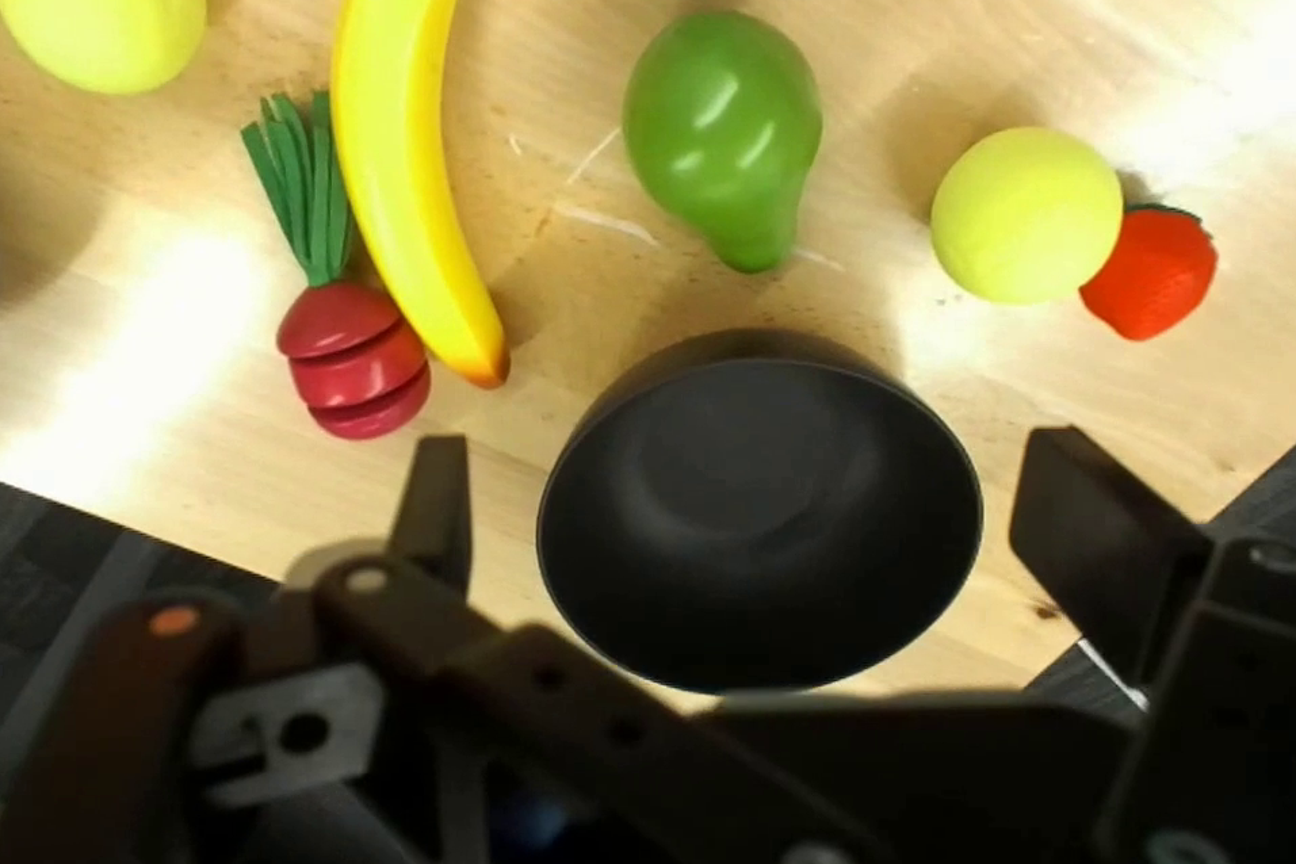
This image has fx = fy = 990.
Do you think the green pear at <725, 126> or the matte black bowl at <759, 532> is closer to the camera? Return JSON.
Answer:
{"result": "green pear"}
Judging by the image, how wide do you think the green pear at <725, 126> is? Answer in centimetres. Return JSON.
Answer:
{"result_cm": 6.0}
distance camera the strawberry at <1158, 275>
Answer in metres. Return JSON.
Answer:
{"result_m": 0.345}
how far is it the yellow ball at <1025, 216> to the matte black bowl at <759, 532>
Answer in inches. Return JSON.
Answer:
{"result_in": 7.1}
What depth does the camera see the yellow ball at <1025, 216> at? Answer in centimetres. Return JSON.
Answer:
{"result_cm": 32.2}
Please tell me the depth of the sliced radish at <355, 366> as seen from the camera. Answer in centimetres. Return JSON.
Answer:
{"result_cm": 36.4}
